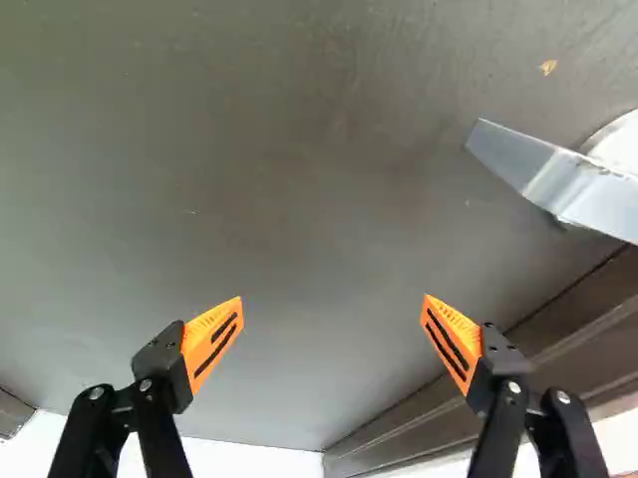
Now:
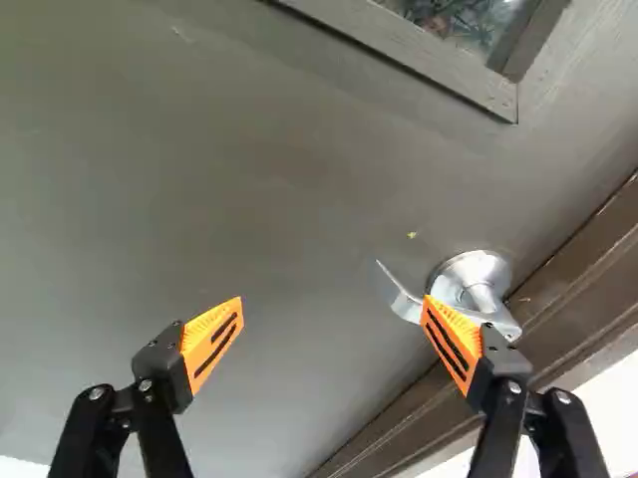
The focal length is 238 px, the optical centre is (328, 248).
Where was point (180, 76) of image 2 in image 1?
out of view
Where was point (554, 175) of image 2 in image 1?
out of view
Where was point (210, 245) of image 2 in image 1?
[183, 124]
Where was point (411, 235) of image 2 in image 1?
[544, 71]
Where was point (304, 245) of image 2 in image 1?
[339, 110]
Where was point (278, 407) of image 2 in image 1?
[311, 371]
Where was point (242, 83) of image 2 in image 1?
out of view
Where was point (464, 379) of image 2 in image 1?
on the gripper
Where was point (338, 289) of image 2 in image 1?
[395, 200]
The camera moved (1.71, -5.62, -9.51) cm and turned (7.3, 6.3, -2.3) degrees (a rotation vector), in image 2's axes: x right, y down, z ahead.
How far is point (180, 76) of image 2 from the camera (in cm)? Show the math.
Same point in image 1: out of view, so can't triangulate
Depth by eye ≈ 16.2 cm
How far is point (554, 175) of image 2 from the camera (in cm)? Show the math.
Same point in image 1: out of view, so can't triangulate
Depth by eye ≈ 20.2 cm
